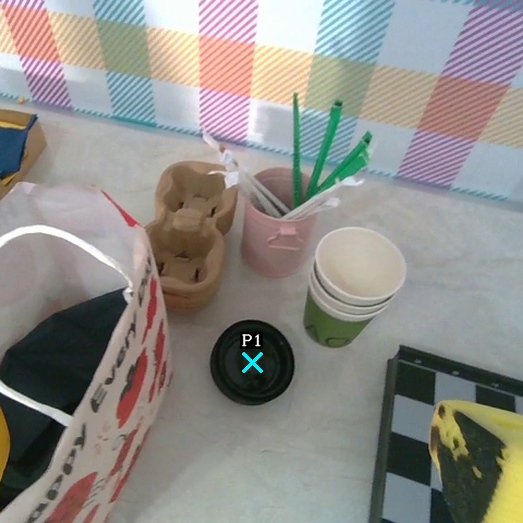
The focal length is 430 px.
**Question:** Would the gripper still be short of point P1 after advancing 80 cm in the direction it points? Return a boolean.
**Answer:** false

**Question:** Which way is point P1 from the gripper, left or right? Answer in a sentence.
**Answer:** To center on point P1, the arm must translate right.

